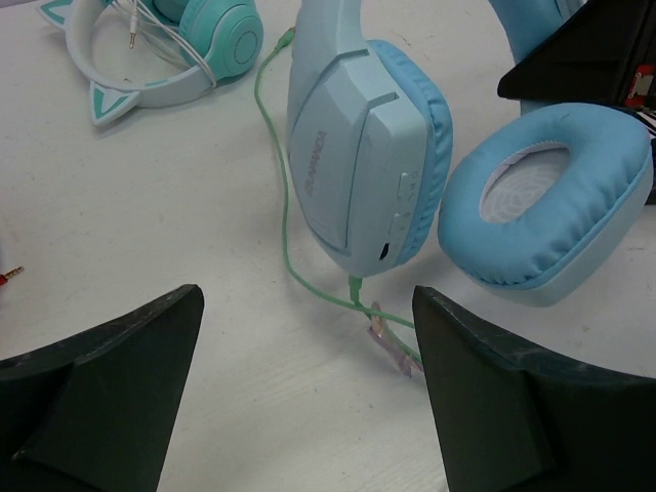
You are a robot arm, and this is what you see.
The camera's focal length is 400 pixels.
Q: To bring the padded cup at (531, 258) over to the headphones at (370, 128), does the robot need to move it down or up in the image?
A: up
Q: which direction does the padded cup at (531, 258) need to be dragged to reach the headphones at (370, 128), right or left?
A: left
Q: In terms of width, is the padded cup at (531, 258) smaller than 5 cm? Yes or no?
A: no
